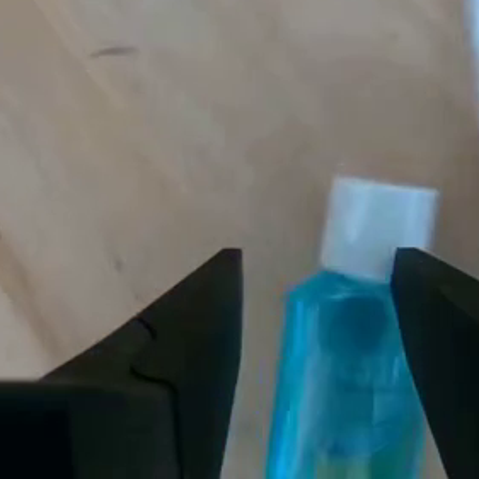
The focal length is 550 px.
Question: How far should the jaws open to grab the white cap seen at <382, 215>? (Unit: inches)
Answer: Close to 0.9in.

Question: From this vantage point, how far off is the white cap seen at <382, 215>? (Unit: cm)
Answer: Estimated at 11.0cm.

